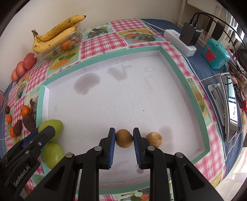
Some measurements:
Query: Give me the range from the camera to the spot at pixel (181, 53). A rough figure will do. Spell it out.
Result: nineteen centimetres
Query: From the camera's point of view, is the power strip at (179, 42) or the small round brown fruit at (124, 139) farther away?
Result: the power strip
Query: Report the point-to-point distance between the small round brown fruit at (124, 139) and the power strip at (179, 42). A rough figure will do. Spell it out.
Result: twenty-nine centimetres
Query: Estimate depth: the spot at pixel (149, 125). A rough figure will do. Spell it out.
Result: fourteen centimetres
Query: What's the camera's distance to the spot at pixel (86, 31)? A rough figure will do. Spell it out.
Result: twenty-eight centimetres
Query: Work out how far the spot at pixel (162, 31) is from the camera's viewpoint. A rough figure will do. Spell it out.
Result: twenty-four centimetres
